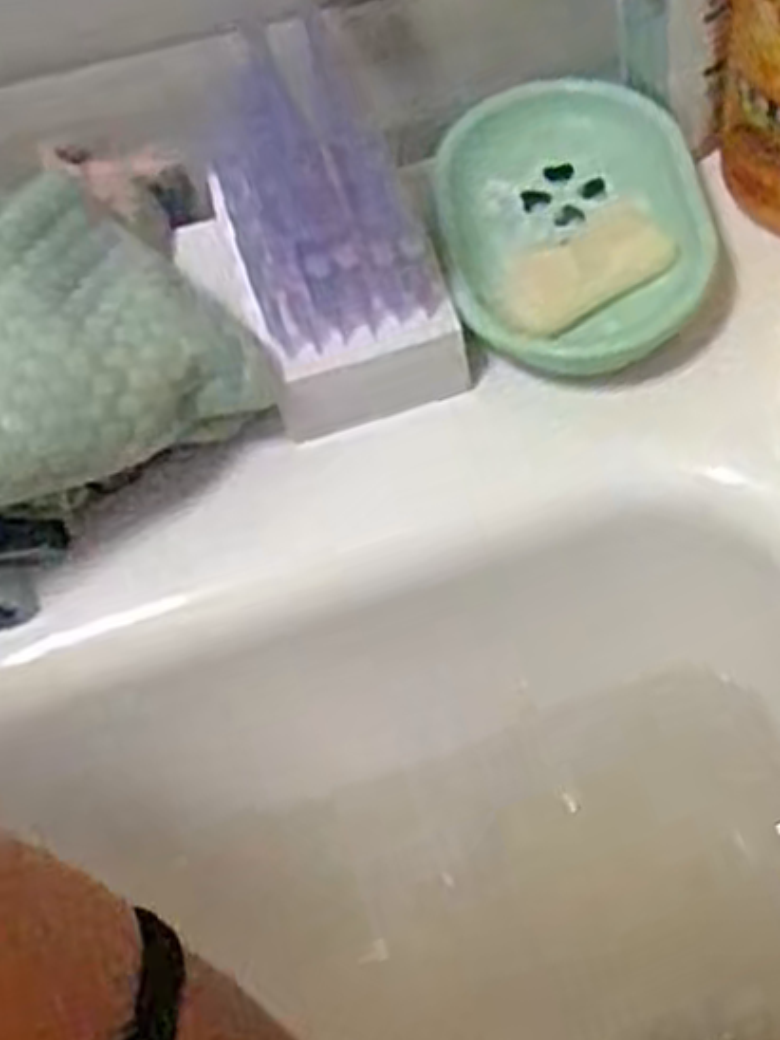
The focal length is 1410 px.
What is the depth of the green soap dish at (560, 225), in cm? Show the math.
Edge pixels: (575, 78), (575, 380)
True span ≈ 11.7 cm
Span in the image = 380 - 78 = 302 px
Distance from the camera = focal length × true span / span in the image = 1410 × 11.7 / 302 = 54.6 cm
